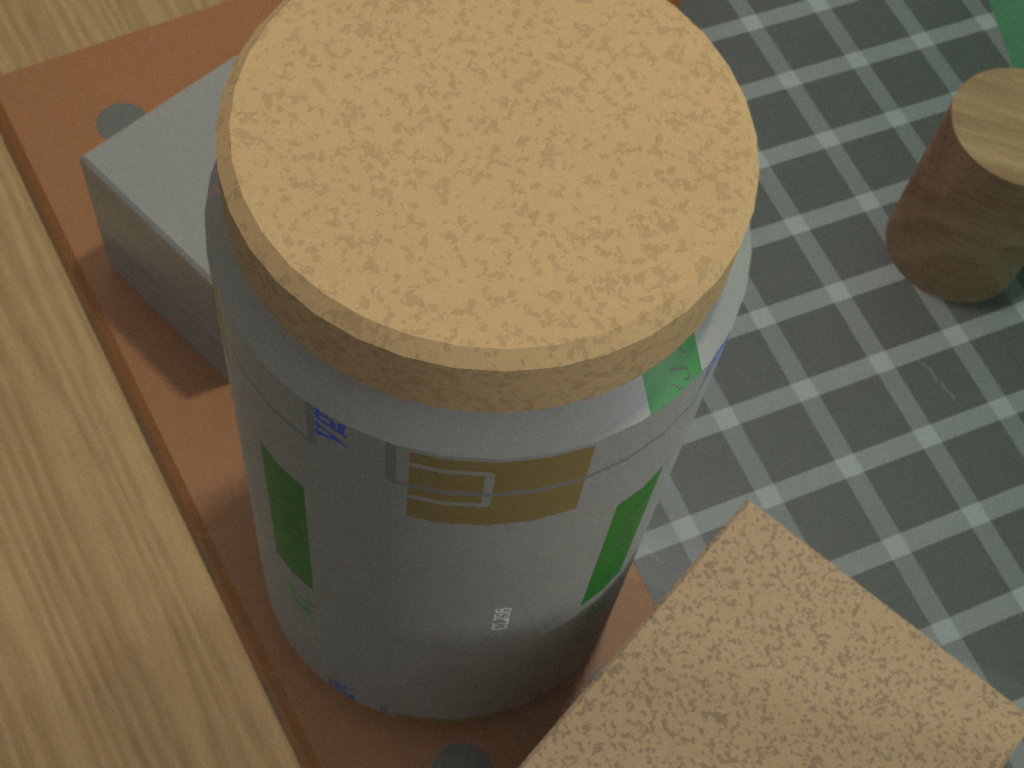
Q: the depth at the spot at (538, 0)? (Unit: millimetres) Leave out the unit.
A: 202
Q: Give me the direct distance from the cylinder at (967, 196) to the spot at (593, 51). (Unit: millimetres) Leave out the unit.
A: 169
Q: What's the depth of the spot at (618, 429) in this frame? (Unit: millimetres) Leave out the unit.
A: 193
